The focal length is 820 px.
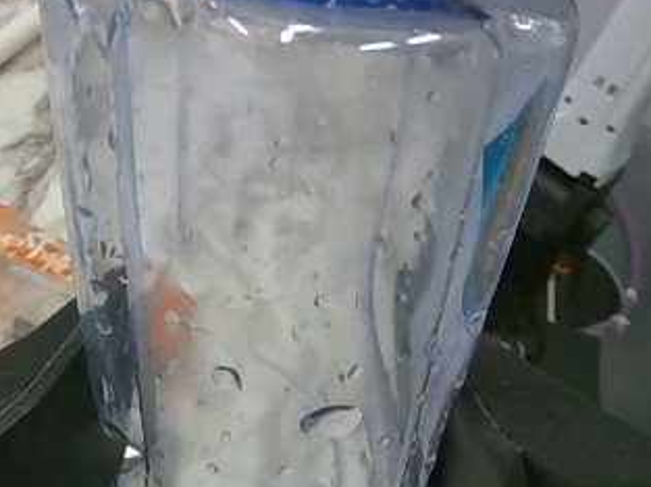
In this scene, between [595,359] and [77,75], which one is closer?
[77,75]

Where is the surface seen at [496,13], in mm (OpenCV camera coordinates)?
(15, -21, 73)

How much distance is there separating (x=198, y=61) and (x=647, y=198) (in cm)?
79.6

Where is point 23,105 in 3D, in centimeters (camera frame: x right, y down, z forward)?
(-26.2, -12.0, 69.4)

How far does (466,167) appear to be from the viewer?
0.076 metres

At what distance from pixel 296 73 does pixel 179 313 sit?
0.095 ft

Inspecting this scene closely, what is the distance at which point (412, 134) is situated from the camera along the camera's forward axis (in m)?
0.071

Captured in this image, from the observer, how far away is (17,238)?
0.538m

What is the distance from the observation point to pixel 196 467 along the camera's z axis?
0.305 feet

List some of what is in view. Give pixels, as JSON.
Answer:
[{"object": "clear bottle", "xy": [298, 302]}]

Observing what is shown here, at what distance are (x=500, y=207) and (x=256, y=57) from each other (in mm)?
31

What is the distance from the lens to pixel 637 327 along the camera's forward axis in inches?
27.05

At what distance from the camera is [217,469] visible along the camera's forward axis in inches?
3.64

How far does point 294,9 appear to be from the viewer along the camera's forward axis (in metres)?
0.066

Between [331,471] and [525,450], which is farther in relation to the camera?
[331,471]

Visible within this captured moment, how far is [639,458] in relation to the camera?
68 mm
